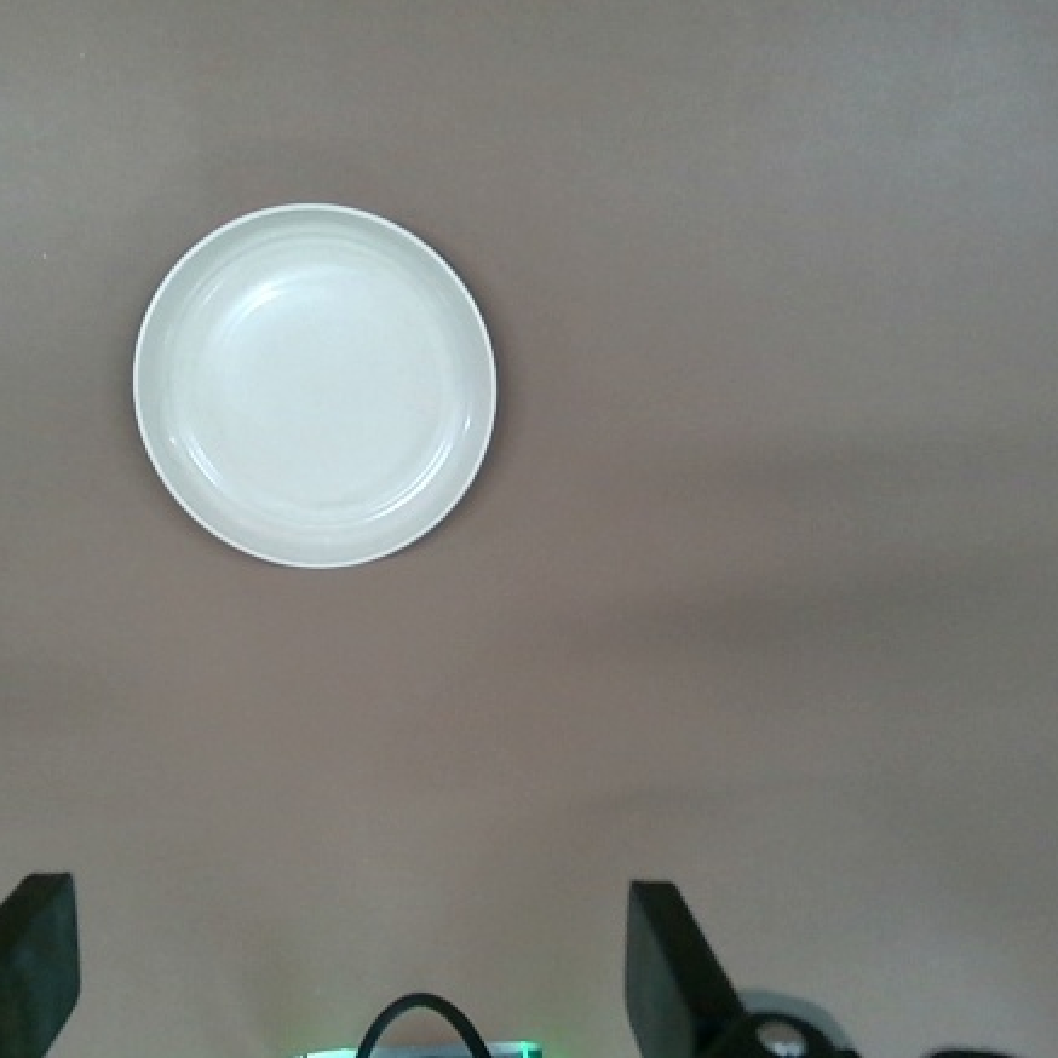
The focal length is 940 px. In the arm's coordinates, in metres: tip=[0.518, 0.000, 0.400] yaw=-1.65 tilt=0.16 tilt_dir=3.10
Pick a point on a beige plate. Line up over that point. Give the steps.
Beige plate: pixel (315, 383)
Going straight down, the gripper lands at: (392, 475)
Offset right in the picture ≈ -0.041 m
Offset up in the picture ≈ 0.054 m
Picture right, in the arm's axes = (cos(yaw), sin(yaw)) = (cos(-1.65), sin(-1.65)) = (-0.079, -0.997)
Picture up, in the arm's axes = (-sin(yaw), cos(yaw)) = (0.997, -0.079)
Move = offset right * picture right + offset up * picture up = -0.041 * (-0.079, -0.997) + 0.054 * (0.997, -0.079) = (0.057, 0.037) m
Goal = tip + move = (0.518, 0.000) + (0.057, 0.037) = (0.575, 0.037) m
Distance to move = sqrt(0.057^2 + 0.037^2) = 0.068 m
Already lined up (within 0.02 m)? 0.068 >= 0.02, so no
